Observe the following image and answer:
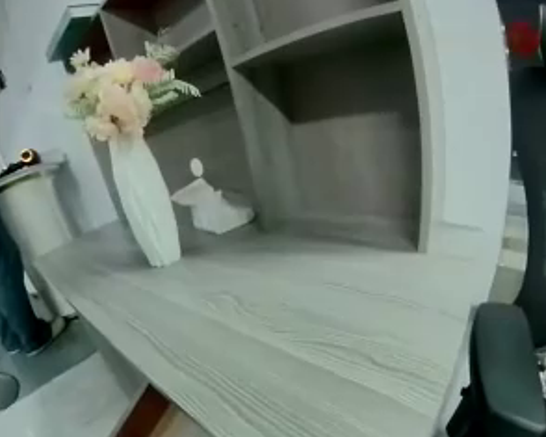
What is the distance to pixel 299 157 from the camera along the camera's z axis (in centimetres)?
57.5

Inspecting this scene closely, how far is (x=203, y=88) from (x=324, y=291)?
593 mm

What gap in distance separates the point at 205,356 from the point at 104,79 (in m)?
0.38

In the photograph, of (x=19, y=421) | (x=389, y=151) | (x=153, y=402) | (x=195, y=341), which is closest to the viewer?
(x=195, y=341)

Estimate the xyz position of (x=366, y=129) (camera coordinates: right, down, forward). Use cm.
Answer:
(15.7, -15.1, 49.6)

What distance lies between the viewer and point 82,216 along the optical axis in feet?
4.97

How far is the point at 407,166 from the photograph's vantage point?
0.47 m

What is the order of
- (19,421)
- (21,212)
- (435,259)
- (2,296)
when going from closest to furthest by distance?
(435,259)
(19,421)
(2,296)
(21,212)

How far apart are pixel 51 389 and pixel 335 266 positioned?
43.94 inches

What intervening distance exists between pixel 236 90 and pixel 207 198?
0.729 feet

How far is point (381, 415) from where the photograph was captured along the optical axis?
15.4 cm

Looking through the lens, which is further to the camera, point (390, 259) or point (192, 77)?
point (192, 77)

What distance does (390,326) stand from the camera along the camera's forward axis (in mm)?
240

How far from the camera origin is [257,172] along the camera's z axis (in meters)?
0.49

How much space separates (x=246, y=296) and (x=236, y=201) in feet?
0.94

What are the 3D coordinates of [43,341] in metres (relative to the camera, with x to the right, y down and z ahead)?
(-1.090, 0.529, 0.962)

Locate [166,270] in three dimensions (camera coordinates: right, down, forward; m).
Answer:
(-0.167, 0.077, 0.418)

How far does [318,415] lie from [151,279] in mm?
323

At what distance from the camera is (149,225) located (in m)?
0.40

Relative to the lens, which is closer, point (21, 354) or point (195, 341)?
point (195, 341)

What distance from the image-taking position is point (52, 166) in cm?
129.4

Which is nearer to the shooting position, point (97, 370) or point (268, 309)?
point (268, 309)

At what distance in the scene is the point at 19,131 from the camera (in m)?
1.76
